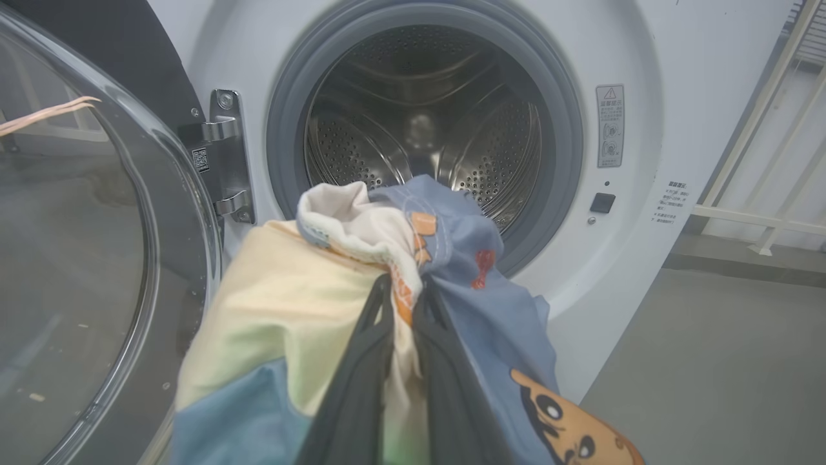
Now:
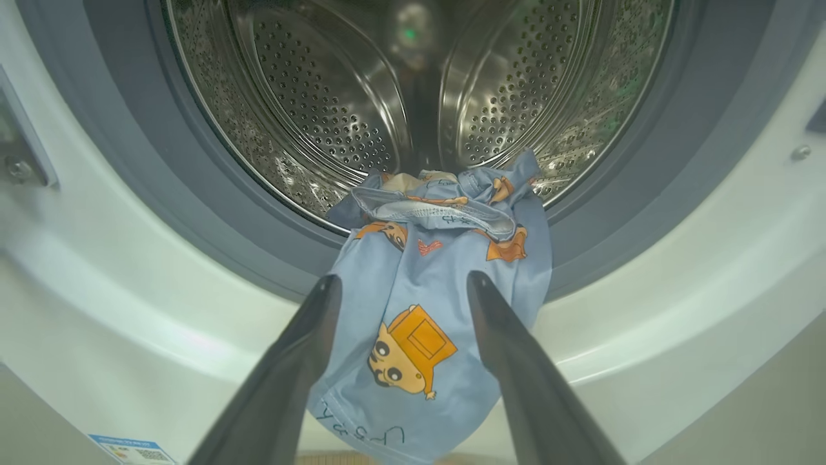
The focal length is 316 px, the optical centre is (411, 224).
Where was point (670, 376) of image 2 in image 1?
[556, 341]
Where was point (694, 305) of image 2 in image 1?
[558, 295]
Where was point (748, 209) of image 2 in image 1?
[571, 245]
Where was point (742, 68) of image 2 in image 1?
[548, 186]
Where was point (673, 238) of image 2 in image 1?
[538, 258]
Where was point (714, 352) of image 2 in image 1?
[576, 325]
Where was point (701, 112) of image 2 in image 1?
[539, 202]
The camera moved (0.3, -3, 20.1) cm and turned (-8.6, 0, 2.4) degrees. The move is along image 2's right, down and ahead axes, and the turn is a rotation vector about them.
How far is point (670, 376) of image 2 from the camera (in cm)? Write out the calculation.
Same point in image 1: (556, 341)
Lens distortion: too large to triangulate
Estimated depth ≈ 22.4 cm
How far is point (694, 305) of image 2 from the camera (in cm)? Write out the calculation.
Same point in image 1: (558, 295)
Lens distortion: too large to triangulate
Estimated depth ≈ 19.5 cm
